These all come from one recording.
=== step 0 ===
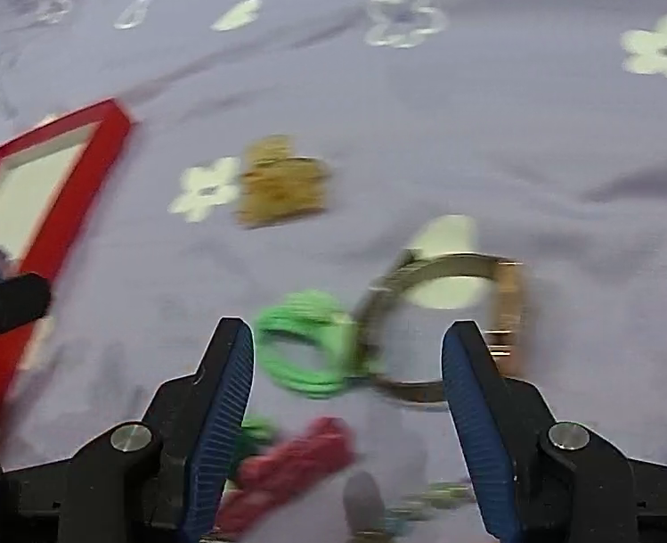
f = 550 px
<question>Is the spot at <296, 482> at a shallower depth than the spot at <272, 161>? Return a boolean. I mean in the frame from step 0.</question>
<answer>true</answer>
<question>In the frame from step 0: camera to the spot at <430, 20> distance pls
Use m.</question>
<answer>Roughly 0.270 m from the viewpoint.</answer>
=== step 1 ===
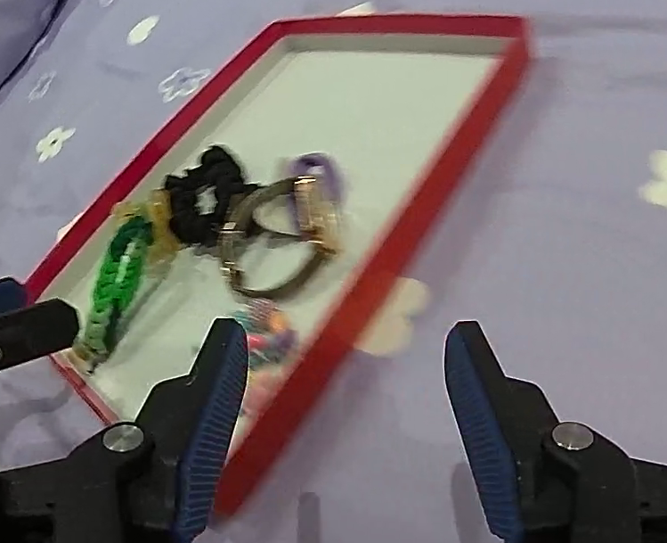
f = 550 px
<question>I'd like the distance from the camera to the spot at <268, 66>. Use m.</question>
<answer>It's 0.396 m away.</answer>
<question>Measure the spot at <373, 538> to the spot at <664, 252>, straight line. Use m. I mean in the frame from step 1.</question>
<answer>Around 0.152 m, point to point.</answer>
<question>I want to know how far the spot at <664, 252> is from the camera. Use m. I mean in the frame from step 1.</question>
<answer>Estimated at 0.189 m.</answer>
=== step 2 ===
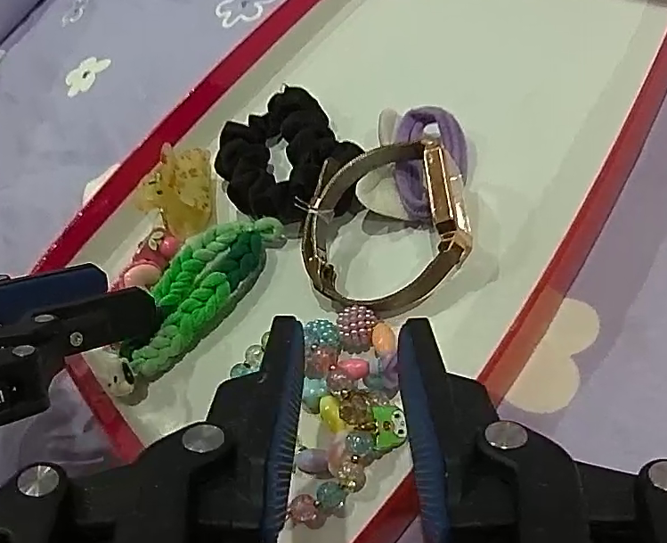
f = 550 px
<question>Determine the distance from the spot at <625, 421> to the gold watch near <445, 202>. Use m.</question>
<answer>roughly 0.086 m</answer>
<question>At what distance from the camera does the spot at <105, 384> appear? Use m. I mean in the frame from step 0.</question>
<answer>Maybe 0.251 m.</answer>
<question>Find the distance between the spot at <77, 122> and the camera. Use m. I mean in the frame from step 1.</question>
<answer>Roughly 0.454 m.</answer>
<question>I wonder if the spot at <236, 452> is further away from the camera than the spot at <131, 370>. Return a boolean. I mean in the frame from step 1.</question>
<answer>false</answer>
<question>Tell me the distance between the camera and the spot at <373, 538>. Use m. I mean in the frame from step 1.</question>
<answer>The spot at <373, 538> sits about 0.172 m away.</answer>
